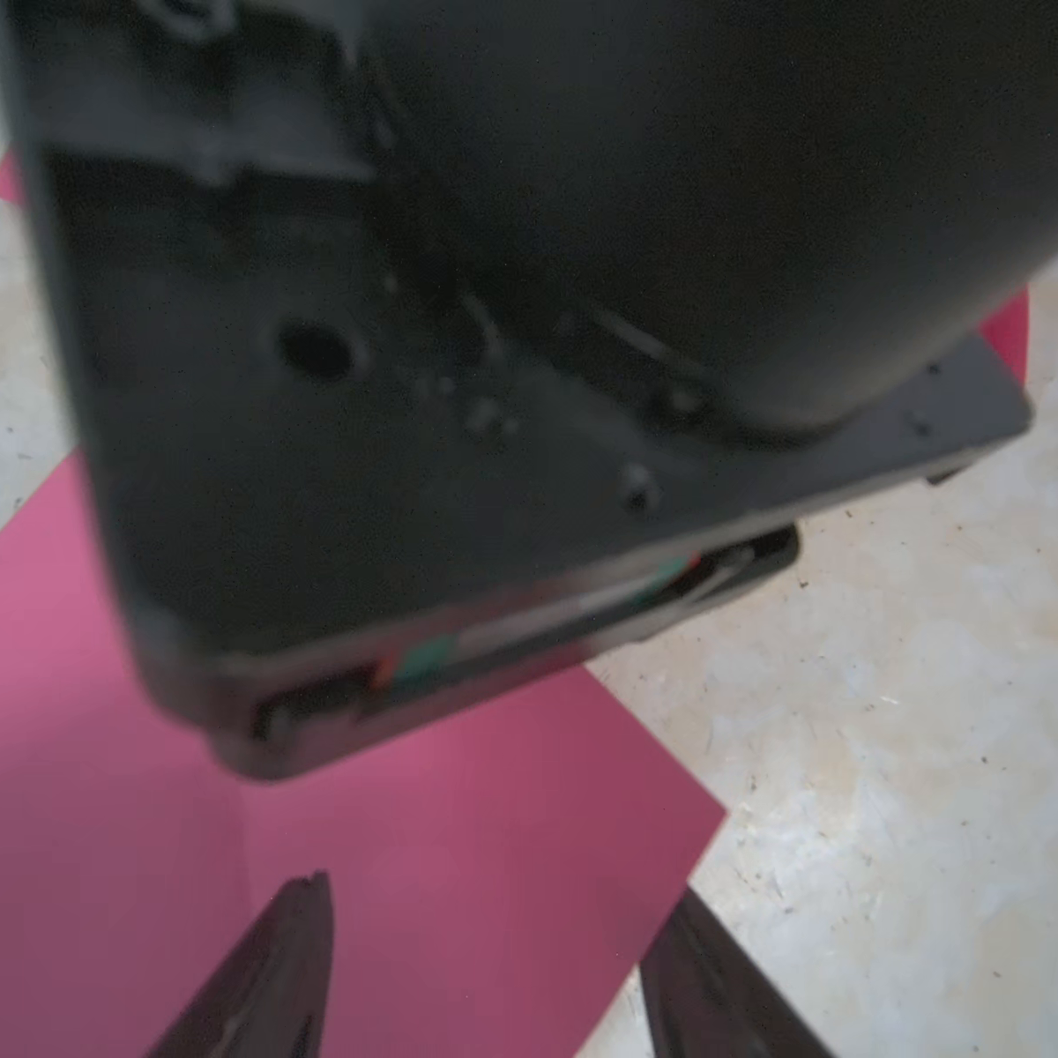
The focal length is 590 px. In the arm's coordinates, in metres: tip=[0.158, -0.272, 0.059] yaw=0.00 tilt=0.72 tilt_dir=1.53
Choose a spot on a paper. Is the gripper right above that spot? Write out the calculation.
Paper: pixel (12, 778)
Going straight down, the gripper lands at: (453, 825)
Error right in the picture ≈ -0.104 m
Error up in the picture ≈ 0.011 m
Picture right, in the arm's axes = (cos(yaw), sin(yaw)) = (cos(0.00), sin(0.00)) = (1.000, 0.000)
Picture up, in the arm's axes = (-sin(yaw), cos(yaw)) = (0.000, 1.000)
Move = error right · picture right + error up · picture up = -0.104 · (1.000, 0.000) + 0.011 · (0.000, 1.000) = (-0.104, 0.011) m
Target = tip + move = (0.158, -0.272) + (-0.104, 0.011) = (0.054, -0.261) m
Distance to move = √((-0.104)² + 0.011²) = 0.105 m
Lined up (within 0.02 m)? 0.105 ≥ 0.02, so no
